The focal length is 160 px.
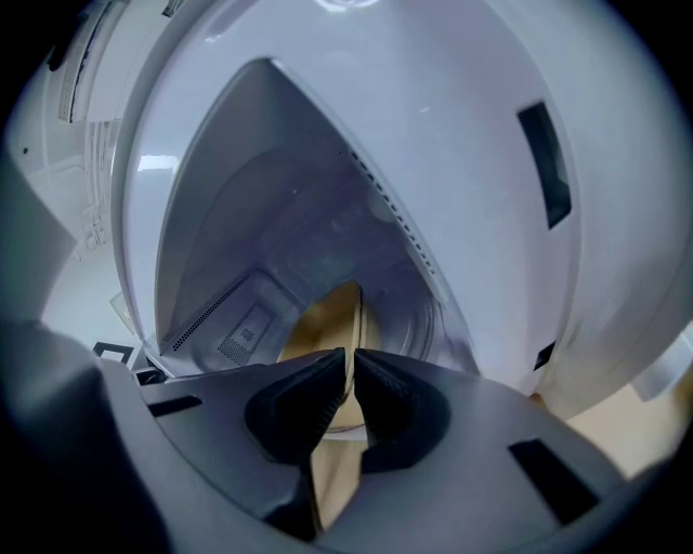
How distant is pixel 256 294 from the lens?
341 millimetres

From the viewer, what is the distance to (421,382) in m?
0.061

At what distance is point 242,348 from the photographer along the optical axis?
0.259 metres

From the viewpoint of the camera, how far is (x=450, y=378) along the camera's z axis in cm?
6.1

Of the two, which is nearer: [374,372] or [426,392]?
[426,392]

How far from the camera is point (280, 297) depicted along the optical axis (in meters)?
0.380

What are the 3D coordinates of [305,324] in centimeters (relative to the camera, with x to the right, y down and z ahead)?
(-5.8, 7.0, 22.0)

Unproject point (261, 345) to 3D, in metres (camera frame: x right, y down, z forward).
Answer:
(-0.173, 0.146, 0.294)

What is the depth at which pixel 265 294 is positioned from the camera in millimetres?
359

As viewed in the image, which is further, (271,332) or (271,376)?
(271,332)

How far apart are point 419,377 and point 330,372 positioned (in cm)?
5.0

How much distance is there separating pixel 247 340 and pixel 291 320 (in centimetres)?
11.2

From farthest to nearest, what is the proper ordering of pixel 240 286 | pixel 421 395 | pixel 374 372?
pixel 240 286
pixel 374 372
pixel 421 395

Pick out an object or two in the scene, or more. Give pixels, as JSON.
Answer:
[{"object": "container", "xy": [331, 315]}]

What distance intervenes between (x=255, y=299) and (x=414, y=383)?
1.187ft

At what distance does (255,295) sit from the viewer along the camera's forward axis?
0.338 meters

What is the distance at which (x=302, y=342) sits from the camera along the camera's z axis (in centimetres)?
20.5

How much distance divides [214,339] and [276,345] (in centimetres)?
12.5
